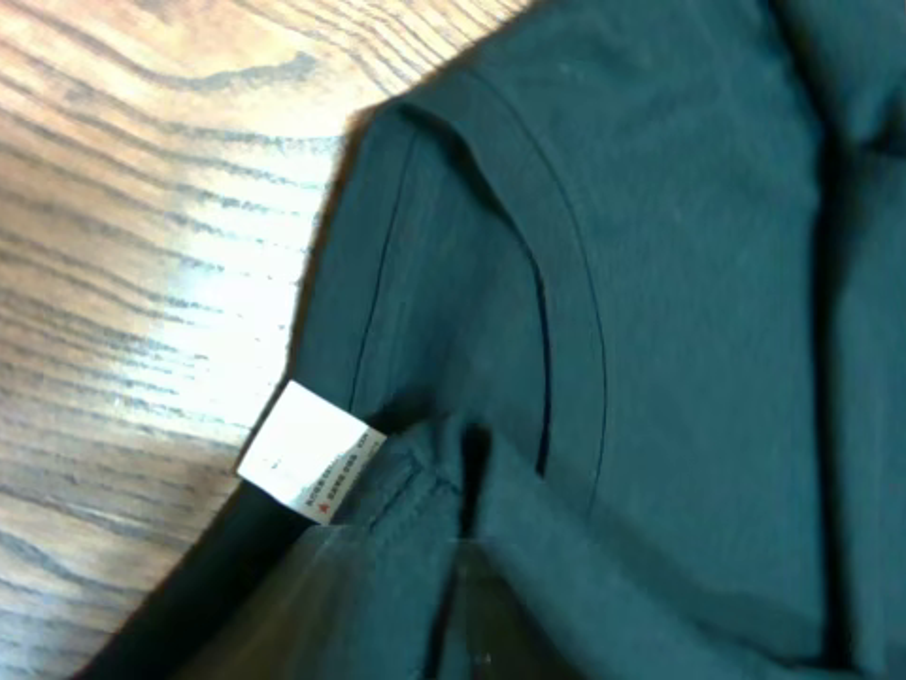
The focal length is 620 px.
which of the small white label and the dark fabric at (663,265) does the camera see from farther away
The dark fabric
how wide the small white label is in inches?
1.0 inches
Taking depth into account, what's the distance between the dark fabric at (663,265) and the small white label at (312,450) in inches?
4.9 inches
